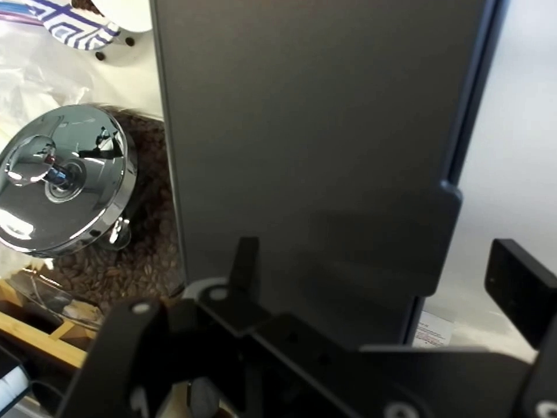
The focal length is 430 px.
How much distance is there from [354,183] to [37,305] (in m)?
0.43

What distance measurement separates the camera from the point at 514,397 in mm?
74

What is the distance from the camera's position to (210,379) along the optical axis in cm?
11.6

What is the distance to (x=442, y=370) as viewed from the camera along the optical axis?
0.09 m

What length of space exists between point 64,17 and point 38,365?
35.6 cm

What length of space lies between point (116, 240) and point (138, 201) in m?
0.04

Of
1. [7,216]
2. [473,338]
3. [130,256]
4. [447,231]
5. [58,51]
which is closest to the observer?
[447,231]

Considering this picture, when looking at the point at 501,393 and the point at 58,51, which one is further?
the point at 58,51

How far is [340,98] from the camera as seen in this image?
0.477 feet

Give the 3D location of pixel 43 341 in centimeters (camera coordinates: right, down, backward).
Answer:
(-22.8, 12.9, -42.2)

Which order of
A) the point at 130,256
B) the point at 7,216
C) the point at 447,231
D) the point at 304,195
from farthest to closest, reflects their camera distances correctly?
the point at 130,256
the point at 7,216
the point at 304,195
the point at 447,231

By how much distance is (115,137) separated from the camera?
0.34 m

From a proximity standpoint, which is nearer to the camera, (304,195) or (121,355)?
(121,355)

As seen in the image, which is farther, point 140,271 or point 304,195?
point 140,271

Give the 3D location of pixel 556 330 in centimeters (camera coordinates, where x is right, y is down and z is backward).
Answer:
(6.1, 2.7, -9.1)

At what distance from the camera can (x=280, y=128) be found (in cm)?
16.1

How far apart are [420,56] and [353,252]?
81 mm

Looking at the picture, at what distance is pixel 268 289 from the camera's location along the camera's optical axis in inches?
8.21

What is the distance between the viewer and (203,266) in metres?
0.22

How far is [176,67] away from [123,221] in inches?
8.28

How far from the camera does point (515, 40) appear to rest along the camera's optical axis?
295 millimetres

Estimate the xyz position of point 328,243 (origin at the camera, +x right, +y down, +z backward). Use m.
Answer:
(0.021, 0.015, -0.178)

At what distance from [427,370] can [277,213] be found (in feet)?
0.34
